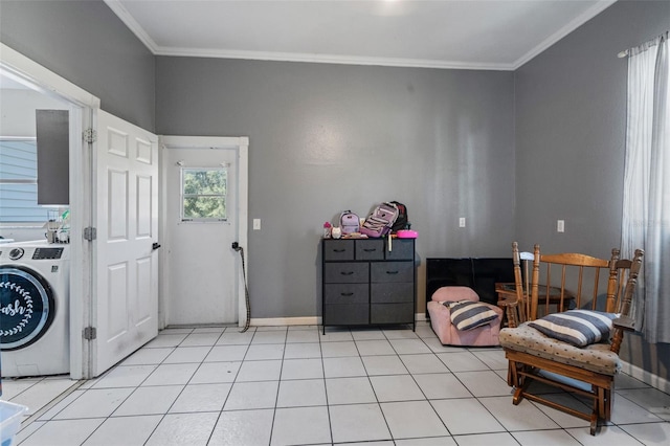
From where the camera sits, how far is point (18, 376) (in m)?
2.22

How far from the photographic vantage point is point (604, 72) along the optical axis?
250 centimetres

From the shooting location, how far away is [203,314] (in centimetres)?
334

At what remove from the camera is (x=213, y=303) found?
132 inches

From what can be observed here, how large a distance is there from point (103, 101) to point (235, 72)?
1.33 m

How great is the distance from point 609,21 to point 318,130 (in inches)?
103

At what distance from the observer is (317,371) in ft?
7.78

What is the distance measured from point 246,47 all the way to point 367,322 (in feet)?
10.2

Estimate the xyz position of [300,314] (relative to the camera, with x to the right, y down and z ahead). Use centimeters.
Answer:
(-38, 101, 337)

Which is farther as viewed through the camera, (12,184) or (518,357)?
(12,184)

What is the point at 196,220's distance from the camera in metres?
3.34

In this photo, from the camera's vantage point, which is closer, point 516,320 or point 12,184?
point 516,320

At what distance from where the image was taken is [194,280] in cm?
333

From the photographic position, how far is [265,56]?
3.28 m

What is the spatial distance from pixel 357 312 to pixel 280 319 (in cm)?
89

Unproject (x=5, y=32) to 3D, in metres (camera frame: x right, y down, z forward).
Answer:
(-1.77, -1.02, 1.63)

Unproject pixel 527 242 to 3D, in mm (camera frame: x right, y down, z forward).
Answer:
(2139, 216, 3389)

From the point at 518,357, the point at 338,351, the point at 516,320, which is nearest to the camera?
the point at 518,357

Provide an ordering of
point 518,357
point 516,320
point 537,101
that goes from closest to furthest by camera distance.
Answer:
point 518,357
point 516,320
point 537,101

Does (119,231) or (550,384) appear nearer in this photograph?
(550,384)

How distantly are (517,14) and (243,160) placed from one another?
2.89 metres

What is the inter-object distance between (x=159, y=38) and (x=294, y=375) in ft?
11.1

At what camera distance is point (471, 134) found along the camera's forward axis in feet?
11.6
